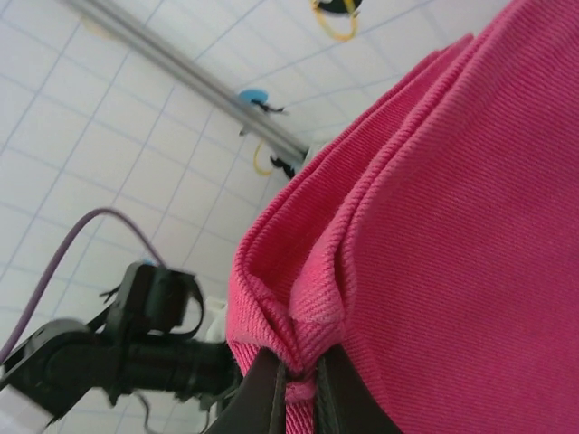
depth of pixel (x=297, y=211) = 11cm.
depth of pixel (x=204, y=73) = 64cm.
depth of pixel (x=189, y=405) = 69cm.
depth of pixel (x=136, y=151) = 61cm.
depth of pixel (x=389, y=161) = 10cm.
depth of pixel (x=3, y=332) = 51cm.
